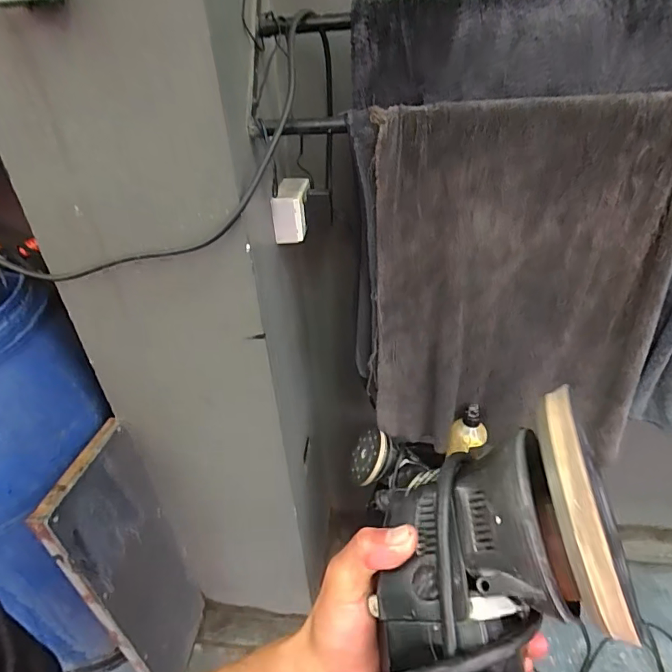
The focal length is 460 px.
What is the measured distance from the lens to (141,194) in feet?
1.833

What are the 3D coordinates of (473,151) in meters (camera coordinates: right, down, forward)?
(0.181, -0.242, 0.602)

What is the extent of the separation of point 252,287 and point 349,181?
230 mm

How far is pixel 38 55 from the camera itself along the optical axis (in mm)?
460

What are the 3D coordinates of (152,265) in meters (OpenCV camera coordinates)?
(-0.239, -0.092, 0.600)

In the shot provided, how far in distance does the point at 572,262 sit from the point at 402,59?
37.1 centimetres

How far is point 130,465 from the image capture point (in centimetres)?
82.7

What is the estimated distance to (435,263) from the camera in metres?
0.672

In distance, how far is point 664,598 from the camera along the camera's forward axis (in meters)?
1.224

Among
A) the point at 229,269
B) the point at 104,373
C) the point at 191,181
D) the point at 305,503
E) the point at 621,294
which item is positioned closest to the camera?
the point at 191,181

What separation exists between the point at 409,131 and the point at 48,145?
43.0 centimetres

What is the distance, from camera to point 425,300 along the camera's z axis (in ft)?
2.285

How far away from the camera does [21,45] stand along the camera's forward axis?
0.454 meters

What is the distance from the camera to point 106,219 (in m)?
0.574

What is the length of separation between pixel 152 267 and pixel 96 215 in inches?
3.48

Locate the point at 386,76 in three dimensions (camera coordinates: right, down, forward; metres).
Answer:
(0.071, -0.368, 0.652)

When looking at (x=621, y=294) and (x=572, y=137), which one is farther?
(x=621, y=294)

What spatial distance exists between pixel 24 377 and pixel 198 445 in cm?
29.1

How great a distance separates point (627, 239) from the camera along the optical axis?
63.5cm

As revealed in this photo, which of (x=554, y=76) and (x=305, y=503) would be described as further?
(x=305, y=503)

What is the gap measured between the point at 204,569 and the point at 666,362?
97.8 centimetres

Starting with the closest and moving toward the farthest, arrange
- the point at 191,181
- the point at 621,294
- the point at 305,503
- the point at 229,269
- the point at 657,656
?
1. the point at 191,181
2. the point at 229,269
3. the point at 621,294
4. the point at 305,503
5. the point at 657,656

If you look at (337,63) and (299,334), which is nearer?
(337,63)
